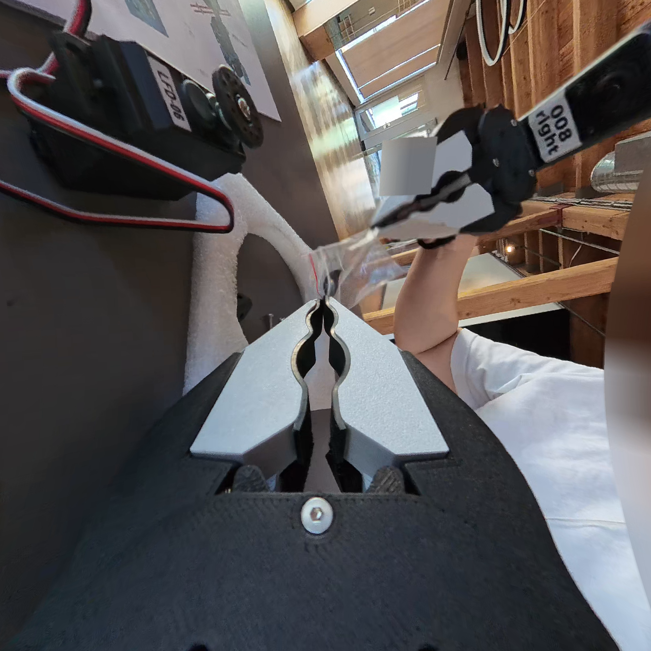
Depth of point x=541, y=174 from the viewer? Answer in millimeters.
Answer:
Roughly 4429 mm
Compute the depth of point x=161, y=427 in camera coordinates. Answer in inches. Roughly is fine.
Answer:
Roughly 3 in
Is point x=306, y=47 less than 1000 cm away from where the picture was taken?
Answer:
Yes
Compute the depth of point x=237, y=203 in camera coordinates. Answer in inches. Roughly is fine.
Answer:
Roughly 5 in
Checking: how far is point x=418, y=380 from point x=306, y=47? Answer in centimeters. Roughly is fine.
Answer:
Roughly 676 cm
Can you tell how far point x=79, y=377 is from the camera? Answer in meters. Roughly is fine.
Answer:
Roughly 0.07 m
